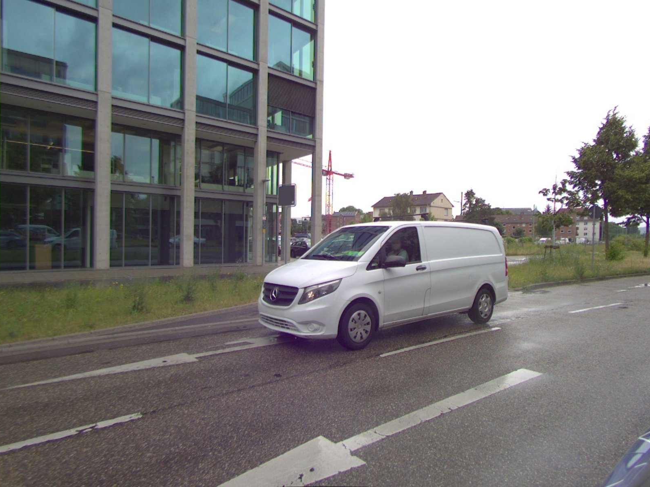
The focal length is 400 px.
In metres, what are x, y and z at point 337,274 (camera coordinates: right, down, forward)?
(0.18, 0.42, 5.73)

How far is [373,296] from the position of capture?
236 inches

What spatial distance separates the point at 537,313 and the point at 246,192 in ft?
60.5

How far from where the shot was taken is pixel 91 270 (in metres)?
17.2

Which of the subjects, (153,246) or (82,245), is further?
(153,246)

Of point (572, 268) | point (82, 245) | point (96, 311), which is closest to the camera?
point (96, 311)

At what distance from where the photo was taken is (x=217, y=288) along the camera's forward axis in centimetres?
1081

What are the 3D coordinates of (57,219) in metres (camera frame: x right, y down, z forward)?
(-11.93, -1.03, 18.08)

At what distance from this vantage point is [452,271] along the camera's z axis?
6.96 meters

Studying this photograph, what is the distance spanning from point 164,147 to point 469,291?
65.5 feet

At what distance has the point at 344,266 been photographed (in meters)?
5.90

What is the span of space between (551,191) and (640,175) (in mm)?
7832

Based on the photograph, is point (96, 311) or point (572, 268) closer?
point (96, 311)

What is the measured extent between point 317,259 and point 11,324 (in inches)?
196

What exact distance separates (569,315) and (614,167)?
2537cm

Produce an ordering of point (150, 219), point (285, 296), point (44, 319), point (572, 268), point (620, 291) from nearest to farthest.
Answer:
point (285, 296) < point (44, 319) < point (620, 291) < point (572, 268) < point (150, 219)

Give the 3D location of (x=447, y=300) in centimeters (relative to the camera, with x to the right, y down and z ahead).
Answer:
(210, 93, 687)

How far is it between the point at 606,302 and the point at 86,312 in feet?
39.3

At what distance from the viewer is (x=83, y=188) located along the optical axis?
61.2 ft

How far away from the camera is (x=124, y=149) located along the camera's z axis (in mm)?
19760

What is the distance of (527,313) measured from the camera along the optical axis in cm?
847

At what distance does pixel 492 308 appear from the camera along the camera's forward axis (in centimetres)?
770

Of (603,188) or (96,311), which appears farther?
(603,188)
